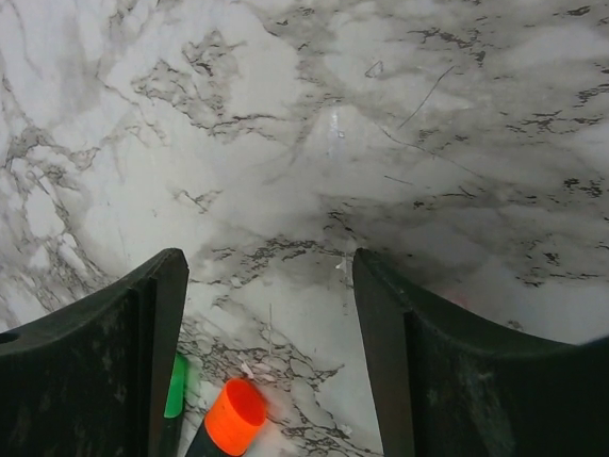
Pulling the green cap at [180, 388] toward the side edge of the photo it's farthest from: right or left? Answer: right
With respect to the green cap at [180, 388], does a leftward slide of the gripper in the camera image move it toward it or away from it? Answer: toward it
